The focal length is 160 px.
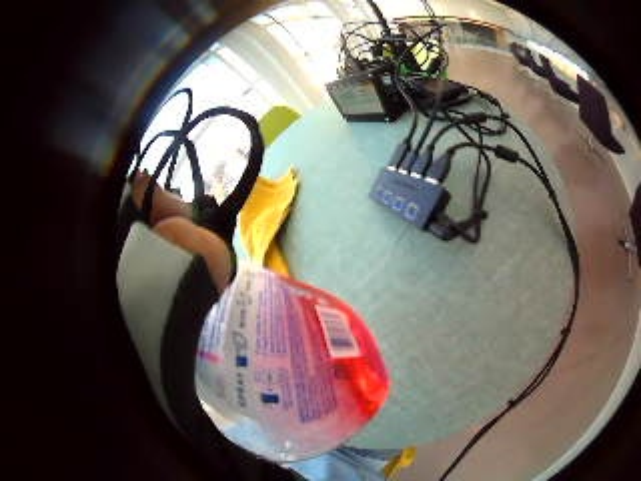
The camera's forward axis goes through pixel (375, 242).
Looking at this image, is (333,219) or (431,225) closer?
(431,225)

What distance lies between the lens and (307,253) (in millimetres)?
213

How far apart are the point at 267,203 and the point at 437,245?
1.075ft

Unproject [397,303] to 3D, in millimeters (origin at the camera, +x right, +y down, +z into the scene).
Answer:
(21, 59, 152)

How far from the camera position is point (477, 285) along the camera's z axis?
0.129 metres

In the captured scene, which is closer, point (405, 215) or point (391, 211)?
point (405, 215)

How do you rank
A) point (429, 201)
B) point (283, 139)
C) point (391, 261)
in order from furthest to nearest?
point (283, 139) > point (391, 261) > point (429, 201)

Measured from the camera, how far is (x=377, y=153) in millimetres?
230

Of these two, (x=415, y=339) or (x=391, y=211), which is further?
(x=391, y=211)

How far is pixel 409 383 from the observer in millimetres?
119

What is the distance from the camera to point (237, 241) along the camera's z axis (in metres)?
0.314

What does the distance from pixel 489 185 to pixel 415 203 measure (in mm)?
106

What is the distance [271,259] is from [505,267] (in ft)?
0.999

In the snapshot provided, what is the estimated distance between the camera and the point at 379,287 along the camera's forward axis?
16.3 centimetres

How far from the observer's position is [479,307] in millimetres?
122

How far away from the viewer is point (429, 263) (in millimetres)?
153

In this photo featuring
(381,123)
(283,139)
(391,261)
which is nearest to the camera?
(391,261)

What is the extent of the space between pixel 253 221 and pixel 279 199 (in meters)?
0.071

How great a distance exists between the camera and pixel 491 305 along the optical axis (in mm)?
118

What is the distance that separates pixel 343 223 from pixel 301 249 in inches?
2.96

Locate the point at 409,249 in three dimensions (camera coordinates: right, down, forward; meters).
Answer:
(0.034, 0.007, 0.165)

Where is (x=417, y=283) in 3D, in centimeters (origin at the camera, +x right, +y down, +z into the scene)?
(4.0, 3.9, 15.1)

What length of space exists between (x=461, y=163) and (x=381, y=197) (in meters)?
0.115
